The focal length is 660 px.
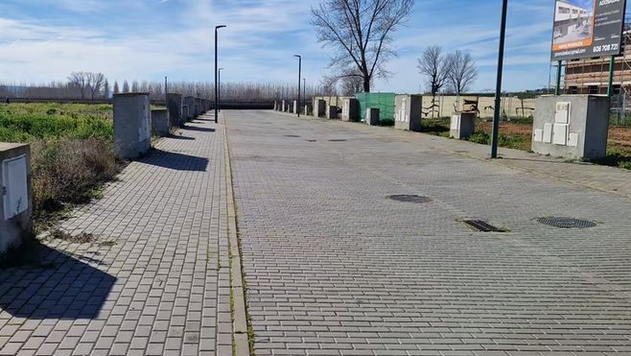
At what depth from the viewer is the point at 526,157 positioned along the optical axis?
2078cm

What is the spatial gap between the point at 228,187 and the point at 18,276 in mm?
7312

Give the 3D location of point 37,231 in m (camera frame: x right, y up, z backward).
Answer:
(-3.57, -0.69, -8.27)

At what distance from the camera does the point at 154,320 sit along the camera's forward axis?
5.42 meters

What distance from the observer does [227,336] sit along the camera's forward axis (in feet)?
16.8

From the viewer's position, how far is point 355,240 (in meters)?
8.97

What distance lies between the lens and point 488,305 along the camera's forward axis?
6.31m

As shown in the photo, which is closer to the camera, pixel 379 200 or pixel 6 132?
pixel 379 200

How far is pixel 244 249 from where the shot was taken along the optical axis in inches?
324

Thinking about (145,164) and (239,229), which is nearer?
(239,229)

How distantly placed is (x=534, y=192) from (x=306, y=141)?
1558 centimetres

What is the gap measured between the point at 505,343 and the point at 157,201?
7.65 meters

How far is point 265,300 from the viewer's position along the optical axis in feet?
20.1

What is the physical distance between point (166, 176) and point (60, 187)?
4381 millimetres

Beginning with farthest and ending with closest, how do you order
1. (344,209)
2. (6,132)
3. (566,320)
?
1. (6,132)
2. (344,209)
3. (566,320)

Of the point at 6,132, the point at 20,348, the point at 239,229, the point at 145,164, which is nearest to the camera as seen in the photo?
the point at 20,348

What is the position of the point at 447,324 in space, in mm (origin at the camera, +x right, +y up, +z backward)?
(1137, -1271, -5698)

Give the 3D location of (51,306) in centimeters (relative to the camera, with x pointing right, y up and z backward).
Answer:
(-231, -112, -561)

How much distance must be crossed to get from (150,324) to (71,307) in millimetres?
834

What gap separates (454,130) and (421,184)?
16416mm

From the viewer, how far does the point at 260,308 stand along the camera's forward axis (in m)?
5.90

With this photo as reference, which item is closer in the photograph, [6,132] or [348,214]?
[348,214]

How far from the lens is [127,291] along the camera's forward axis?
6185mm
